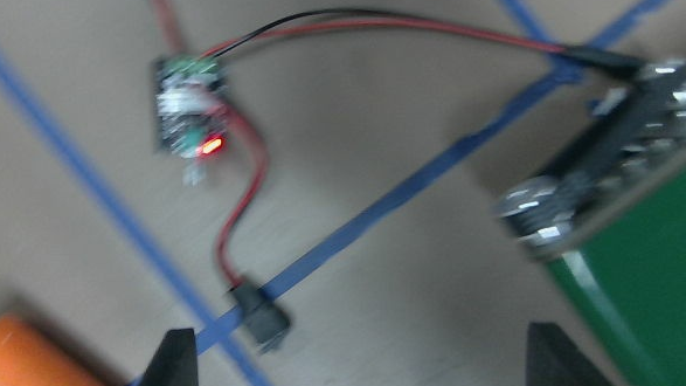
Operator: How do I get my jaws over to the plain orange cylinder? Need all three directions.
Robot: Left 15.6 cm, down 6.2 cm, forward 8.6 cm
